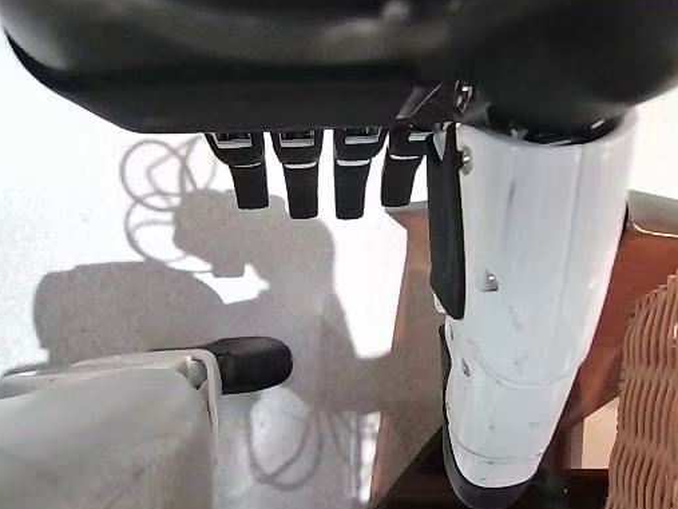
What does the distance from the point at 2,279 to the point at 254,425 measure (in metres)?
0.33

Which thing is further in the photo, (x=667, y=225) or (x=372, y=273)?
(x=372, y=273)

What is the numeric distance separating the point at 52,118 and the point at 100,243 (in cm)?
15.8

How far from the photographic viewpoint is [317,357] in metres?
0.55

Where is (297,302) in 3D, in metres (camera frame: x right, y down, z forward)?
(-0.052, 0.061, 0.548)

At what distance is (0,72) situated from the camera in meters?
0.49

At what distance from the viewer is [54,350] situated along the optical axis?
47.3cm

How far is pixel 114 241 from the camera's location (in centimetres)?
49.4

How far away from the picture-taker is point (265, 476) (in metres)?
0.53

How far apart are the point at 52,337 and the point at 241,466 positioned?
26.1cm

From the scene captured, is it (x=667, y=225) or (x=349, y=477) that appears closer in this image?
(x=667, y=225)

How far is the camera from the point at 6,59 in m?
0.49

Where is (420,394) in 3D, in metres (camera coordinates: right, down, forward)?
(0.112, 0.191, 0.595)

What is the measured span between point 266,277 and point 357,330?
0.460 ft

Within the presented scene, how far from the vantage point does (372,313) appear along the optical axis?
1.904ft

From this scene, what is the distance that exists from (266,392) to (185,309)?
14.1 cm

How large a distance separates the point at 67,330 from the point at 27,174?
18.4 cm

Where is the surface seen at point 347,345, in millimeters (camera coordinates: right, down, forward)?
(11, 118, 566)

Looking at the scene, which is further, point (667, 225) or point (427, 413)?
point (427, 413)

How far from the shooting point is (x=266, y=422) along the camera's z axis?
528 mm

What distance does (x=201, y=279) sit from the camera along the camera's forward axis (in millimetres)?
514
